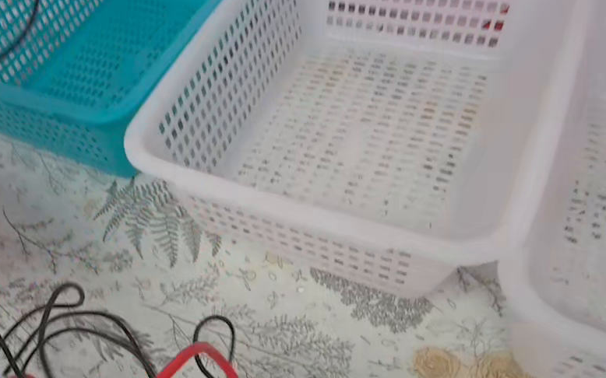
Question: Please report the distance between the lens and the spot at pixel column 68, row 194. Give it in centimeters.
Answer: ~47.9 cm

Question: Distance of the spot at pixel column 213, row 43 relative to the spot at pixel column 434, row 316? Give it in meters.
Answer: ~0.271 m

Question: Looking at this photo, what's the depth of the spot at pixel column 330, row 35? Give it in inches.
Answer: ~24.5 in

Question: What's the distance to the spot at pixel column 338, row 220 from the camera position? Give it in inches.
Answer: ~13.0 in

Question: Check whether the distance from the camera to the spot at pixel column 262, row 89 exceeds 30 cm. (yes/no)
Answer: yes

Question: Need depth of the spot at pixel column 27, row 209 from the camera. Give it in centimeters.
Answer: ~46.5 cm

